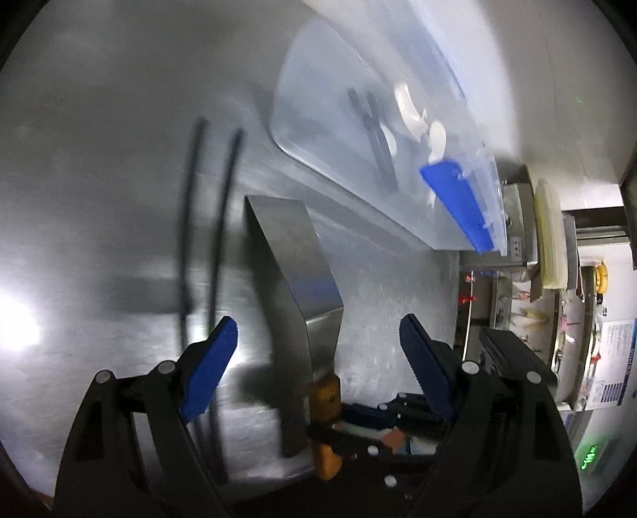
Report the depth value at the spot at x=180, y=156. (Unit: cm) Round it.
13

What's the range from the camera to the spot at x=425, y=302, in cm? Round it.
37

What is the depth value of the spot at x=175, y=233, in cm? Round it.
13

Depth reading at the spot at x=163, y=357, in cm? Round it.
11

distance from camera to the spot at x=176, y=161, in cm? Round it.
12

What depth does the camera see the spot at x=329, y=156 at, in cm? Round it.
20

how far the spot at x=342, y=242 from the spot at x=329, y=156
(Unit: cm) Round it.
8

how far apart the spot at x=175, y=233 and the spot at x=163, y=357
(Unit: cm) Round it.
7

